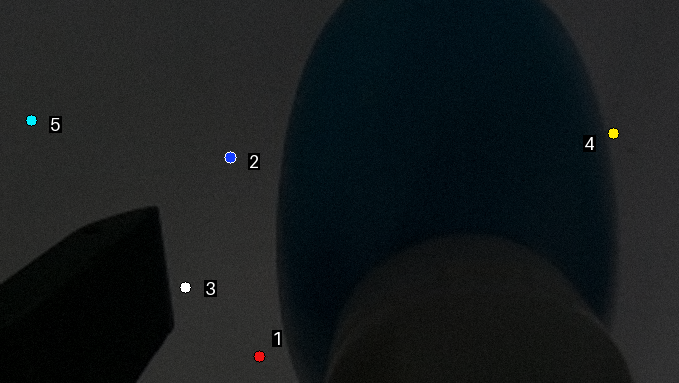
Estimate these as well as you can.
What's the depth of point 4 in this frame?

Point 4 sits about 9.0 inches away.

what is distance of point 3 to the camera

Its depth is about 10.4 inches.

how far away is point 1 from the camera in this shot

10.7 inches.

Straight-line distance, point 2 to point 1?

I'd say 4.0 inches.

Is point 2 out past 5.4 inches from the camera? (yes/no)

Yes

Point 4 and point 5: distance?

They're about 10.0 inches apart.

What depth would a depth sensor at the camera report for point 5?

9.7 inches.

